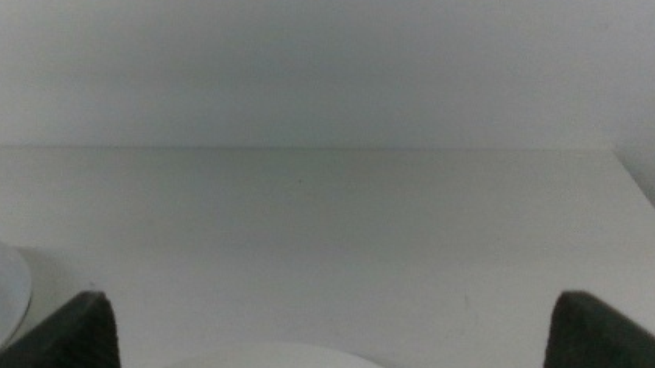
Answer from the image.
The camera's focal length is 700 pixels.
Roughly how far is pixel 545,328 from pixel 66,55 in the actual scene (m)? Digits only.
Answer:
0.465
What is the distance between the camera and pixel 351,273 (m)? Digits only.
Answer:
0.473
Which of pixel 640,357 and pixel 205,186 is the camera farther from?
Answer:
pixel 205,186
How far is pixel 205,186 away from pixel 640,357 (m)? Digits only.
Answer:
0.520
Work out how far pixel 545,328 is from the camera's viewpoint. Report lengths in m. Digits only.
Answer:
0.423
